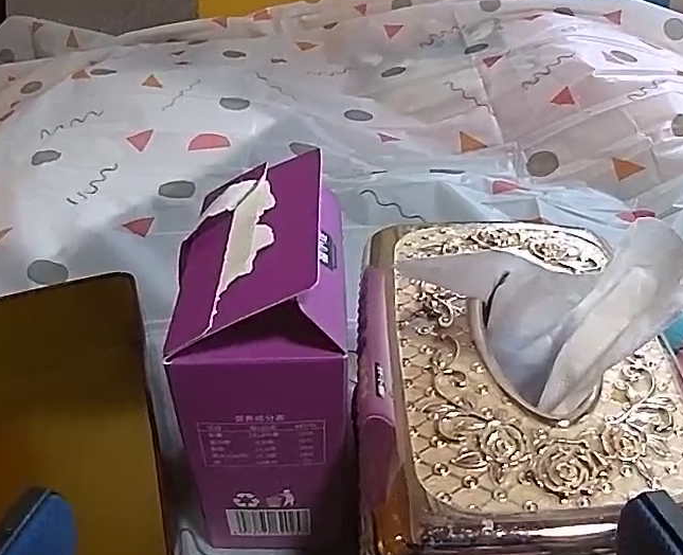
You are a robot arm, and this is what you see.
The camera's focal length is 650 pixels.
**Give me the range from the camera to the surface at x=615, y=279. Measure in meters. A rough figure will do. Reply in plain English.**
Roughly 0.20 meters.

**Give me the range from the camera to the surface at x=671, y=304. Measure in meters. A rough figure will do. Reply in plain English.**
Roughly 0.18 meters.

**Give me the range from the camera to the surface at x=254, y=442. Measure in meters. A rough figure will do. Reply in plain English.**
Roughly 0.22 meters.

**Give me the range from the camera to the surface at x=649, y=531. Measure in meters. A rough figure will do. Reply in plain English.**
Roughly 0.09 meters.

**Give me the range from the camera to the surface at x=393, y=390. Measure in meters. A rough figure will do. Reply in plain English.**
Roughly 0.22 meters.

